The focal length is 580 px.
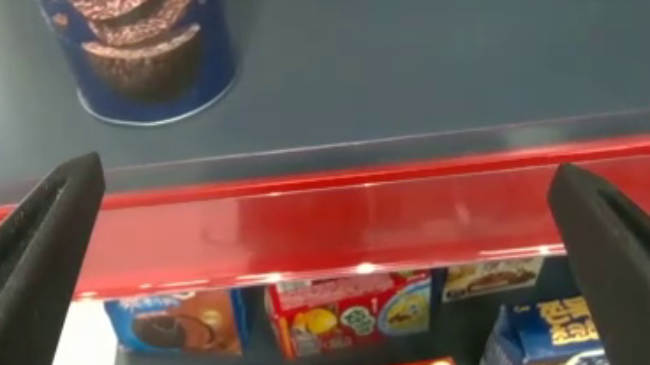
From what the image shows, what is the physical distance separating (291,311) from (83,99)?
1.122 feet

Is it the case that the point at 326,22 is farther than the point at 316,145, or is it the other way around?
the point at 326,22

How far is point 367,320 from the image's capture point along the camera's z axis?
54.6 cm

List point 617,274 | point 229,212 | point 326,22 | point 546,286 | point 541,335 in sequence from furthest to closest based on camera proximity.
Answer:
point 546,286
point 541,335
point 326,22
point 229,212
point 617,274

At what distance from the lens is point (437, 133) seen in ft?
0.667

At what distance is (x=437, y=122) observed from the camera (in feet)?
0.678

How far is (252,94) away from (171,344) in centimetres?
41.9

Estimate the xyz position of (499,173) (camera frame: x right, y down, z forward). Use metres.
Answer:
(0.059, -0.003, 0.200)

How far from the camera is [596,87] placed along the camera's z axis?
216 mm

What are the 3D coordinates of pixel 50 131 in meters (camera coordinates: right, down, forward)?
(-0.105, -0.020, 0.213)

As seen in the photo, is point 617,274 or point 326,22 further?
point 326,22

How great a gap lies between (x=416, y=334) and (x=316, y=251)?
39.7 centimetres

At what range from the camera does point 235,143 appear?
204mm

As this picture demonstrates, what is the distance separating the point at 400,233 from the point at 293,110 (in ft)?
0.196

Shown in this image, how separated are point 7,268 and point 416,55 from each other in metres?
0.181

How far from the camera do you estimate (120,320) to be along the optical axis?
1.807 ft

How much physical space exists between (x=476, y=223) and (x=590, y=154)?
44 mm

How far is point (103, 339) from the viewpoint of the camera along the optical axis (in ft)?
1.990

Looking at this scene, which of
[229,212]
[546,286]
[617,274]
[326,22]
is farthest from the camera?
[546,286]

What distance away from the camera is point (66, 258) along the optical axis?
0.336ft

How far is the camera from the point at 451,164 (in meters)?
0.198

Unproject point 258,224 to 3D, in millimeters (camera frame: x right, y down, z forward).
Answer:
(-24, 15, 200)

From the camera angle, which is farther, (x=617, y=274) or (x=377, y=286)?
(x=377, y=286)
